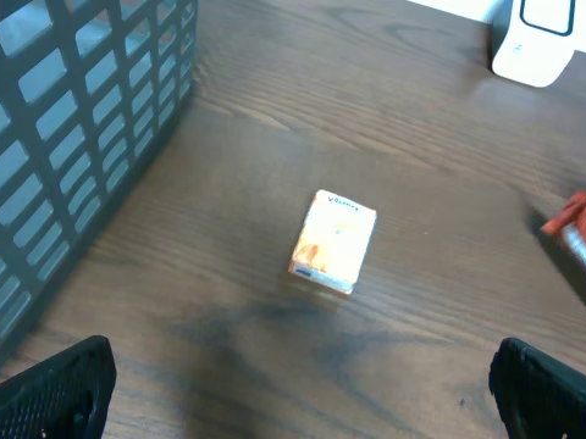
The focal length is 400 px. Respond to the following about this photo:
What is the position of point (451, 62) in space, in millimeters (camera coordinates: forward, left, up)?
(510, -206, 205)

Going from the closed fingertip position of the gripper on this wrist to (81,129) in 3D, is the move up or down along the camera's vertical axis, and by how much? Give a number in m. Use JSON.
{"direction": "up", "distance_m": 0.081}

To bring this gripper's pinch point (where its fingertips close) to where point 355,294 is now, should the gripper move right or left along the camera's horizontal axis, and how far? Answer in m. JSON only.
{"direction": "right", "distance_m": 0.049}

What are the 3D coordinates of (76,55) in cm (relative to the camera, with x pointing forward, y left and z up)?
(18.1, 9.9, 7.5)

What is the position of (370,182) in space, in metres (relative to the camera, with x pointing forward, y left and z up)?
(0.379, -0.074, 0.036)

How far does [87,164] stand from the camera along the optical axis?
0.763ft

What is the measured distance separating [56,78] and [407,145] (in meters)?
0.33

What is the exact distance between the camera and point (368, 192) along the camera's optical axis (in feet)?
1.22

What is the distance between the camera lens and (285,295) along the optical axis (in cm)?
30.4

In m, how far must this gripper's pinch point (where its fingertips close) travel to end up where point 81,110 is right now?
0.18

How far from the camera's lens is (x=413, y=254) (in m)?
0.34

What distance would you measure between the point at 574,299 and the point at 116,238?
1.295 ft

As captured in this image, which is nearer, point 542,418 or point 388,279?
point 542,418

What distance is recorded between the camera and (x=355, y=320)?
0.996ft

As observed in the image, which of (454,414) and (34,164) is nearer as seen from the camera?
(34,164)

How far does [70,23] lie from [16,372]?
20.9 cm

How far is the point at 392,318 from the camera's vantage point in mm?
310

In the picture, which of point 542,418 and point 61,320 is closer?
point 542,418

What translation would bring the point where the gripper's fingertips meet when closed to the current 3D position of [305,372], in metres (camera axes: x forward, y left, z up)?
(0.182, -0.008, -0.073)

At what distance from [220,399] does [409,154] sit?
0.29m

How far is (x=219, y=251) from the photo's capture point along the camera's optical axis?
1.031 ft

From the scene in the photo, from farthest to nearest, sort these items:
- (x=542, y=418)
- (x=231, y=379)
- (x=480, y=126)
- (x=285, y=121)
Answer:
1. (x=480, y=126)
2. (x=285, y=121)
3. (x=231, y=379)
4. (x=542, y=418)

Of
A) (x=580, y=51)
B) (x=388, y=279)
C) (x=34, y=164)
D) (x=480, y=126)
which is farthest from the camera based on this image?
(x=580, y=51)

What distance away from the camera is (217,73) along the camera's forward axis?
1.387 feet

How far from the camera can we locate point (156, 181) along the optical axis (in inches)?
13.33

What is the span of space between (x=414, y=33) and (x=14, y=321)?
1.783 ft

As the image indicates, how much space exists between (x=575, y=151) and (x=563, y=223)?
16.4 cm
